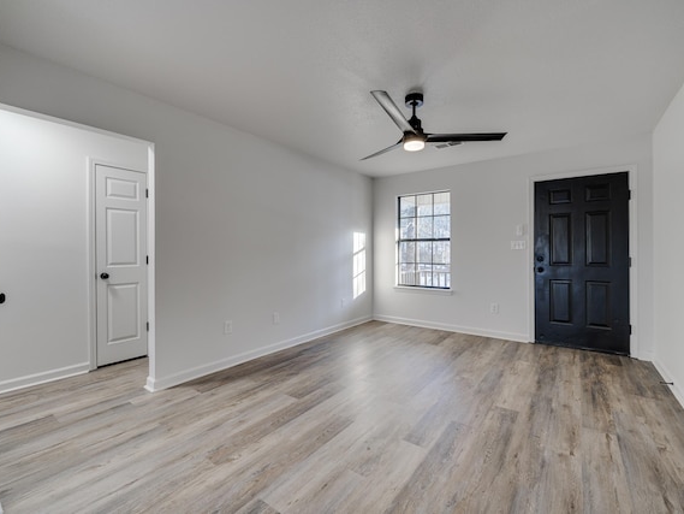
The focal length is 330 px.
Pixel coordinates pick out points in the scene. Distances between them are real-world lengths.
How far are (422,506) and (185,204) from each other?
2862 millimetres

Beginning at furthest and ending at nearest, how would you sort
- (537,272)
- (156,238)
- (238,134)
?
(537,272) → (238,134) → (156,238)

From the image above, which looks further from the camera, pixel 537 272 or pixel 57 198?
pixel 537 272

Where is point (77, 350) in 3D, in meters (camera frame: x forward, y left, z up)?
(3.23, 2.58, -0.92)

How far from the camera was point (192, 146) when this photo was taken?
306 centimetres

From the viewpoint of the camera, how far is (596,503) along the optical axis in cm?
150

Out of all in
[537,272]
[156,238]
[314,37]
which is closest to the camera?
[314,37]

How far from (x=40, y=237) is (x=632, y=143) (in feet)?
20.0

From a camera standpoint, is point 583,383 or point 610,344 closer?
point 583,383

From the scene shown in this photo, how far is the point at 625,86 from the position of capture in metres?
2.45

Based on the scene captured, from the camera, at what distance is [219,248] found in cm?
329

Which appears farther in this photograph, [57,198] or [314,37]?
[57,198]

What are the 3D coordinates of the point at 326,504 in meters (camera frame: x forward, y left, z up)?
(1.53, 0.07, -1.16)

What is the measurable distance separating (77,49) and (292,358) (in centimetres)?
310

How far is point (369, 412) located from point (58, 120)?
9.98 feet

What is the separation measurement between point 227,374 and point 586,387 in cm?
325

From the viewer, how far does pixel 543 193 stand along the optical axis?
4.10 metres

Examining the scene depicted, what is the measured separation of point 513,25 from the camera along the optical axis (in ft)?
5.92

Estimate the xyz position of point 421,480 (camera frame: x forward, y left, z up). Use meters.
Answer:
(1.68, -0.41, -1.16)

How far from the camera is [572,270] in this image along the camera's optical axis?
3911 millimetres

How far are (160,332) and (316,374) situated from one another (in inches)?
56.6

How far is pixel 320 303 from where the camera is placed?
4537mm

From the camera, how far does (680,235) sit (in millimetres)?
2504
